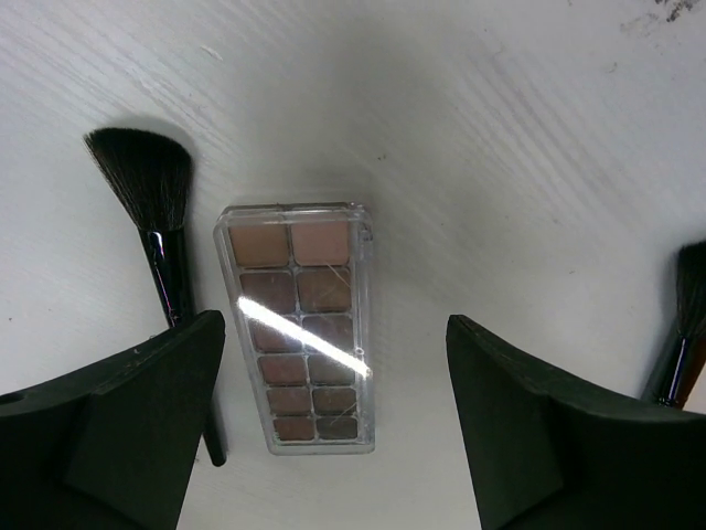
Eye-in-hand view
How wide do my fingers need to spread to hold the eyeshadow palette?
About 2.0in.
Is it the eyeshadow palette or the fluffy brush at [148, 170] that's closer to the camera?
The fluffy brush.
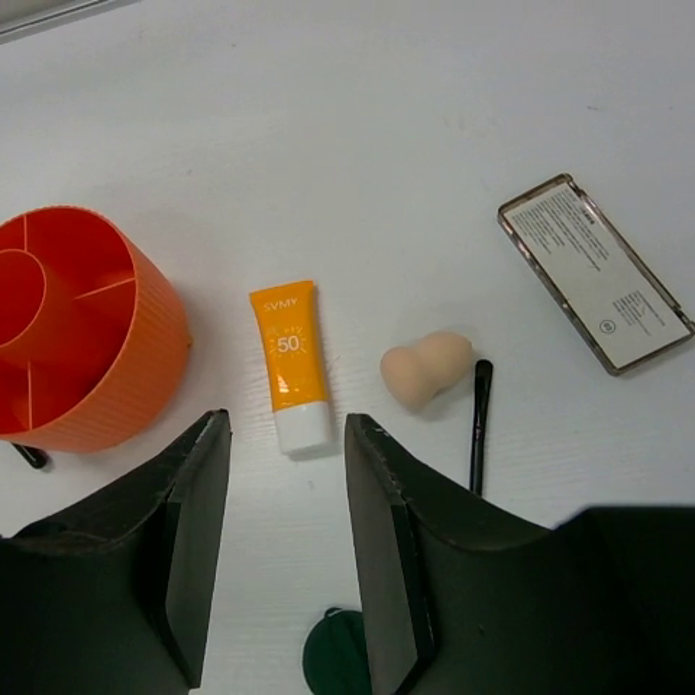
How wide do my fingers need to spread to hold the orange tube at [284, 310]?
About 1.4in.
